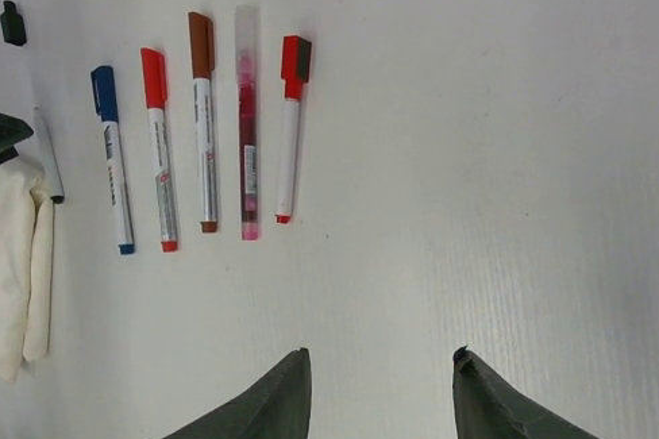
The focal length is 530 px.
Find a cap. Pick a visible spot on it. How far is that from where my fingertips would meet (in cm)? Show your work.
Where the fingertips would meet: at (380, 357), depth ≈ 14.9 cm
Cap: at (200, 24), depth ≈ 33.3 cm
Ahead = object depth - fingertip depth = 33.3 - 14.9 = 18.4 cm
Right of the fingertips ≈ -11.7 cm
Down from the fingertips ≈ -19.0 cm
Distance = √(ahead² + right² + down²) = √(18.4² + (-11.7)² + (-19.0)²) = 28.9 cm
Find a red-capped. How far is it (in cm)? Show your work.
Pixel: (151, 58)
Edge pixels: (151, 49), (158, 107)
Span in the image = √((158 - 151)² + (107 - 49)²) = 58 px
Real span ≈ 3.9 cm
Depth = focal length · real span / span in the image = 530 · 3.9 / 58 = 35.6 cm
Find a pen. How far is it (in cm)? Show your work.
Pixel: (104, 73)
Edge pixels: (101, 67), (126, 254)
Span in the image = √((126 - 101)² + (254 - 67)²) = 189 px
Real span ≈ 13.9 cm
Depth = focal length · real span / span in the image = 530 · 13.9 / 189 = 39.0 cm
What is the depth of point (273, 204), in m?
0.33
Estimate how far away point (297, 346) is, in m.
0.33
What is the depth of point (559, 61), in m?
0.24
